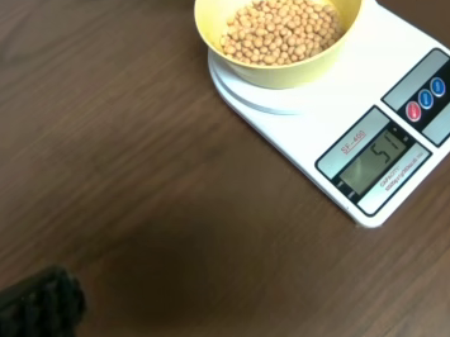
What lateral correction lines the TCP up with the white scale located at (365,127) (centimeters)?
6.6 cm right
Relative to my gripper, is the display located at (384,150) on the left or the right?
right
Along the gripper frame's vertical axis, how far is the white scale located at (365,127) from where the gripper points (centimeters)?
4.7 cm down
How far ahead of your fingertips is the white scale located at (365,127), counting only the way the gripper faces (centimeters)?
20.9 cm
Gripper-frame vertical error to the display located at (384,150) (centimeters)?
5.9 cm down
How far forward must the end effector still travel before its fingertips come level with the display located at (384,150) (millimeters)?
196 mm
